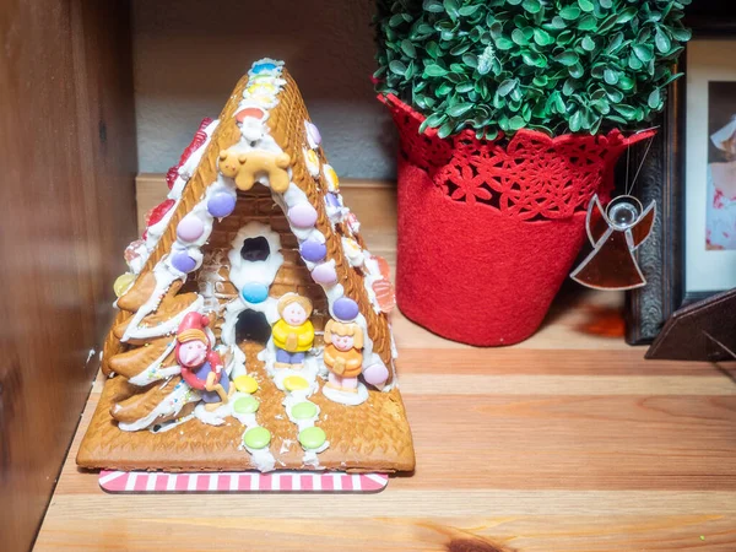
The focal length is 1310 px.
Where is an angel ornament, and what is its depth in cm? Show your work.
Position in the image: (615, 243)
Edges: (601, 288), (629, 195)
Size in the image = sqrt((629 - 601)^2 + (288 - 195)^2) = 97 px
Actual size ≈ 5.8 cm
Distance from the camera = focal length * actual size / size in the image = 1310 * 5.8 / 97 = 78.3 cm
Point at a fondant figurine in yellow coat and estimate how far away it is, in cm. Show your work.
Position in the image: (344, 355)
Edges: (341, 322), (345, 390)
Size in the image = sqrt((345 - 341)^2 + (390 - 322)^2) = 68 px
Actual size ≈ 3.8 cm
Distance from the camera = focal length * actual size / size in the image = 1310 * 3.8 / 68 = 73.2 cm
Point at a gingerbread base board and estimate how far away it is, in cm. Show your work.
Position in the image: (222, 443)
Edges: (82, 440), (409, 431)
Size in the image = sqrt((409 - 82)^2 + (440 - 431)^2) = 327 px
Actual size ≈ 17.4 cm
Distance from the camera = focal length * actual size / size in the image = 1310 * 17.4 / 327 = 69.7 cm
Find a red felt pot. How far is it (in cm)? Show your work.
Position in the image: (491, 223)
Edges: (415, 319), (564, 135)
Size in the image = sqrt((564 - 415)^2 + (319 - 135)^2) = 237 px
Actual size ≈ 14.0 cm
Distance from the camera = focal length * actual size / size in the image = 1310 * 14.0 / 237 = 77.4 cm
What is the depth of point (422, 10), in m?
0.743
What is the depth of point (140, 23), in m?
0.852
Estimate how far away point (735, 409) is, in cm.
77.3
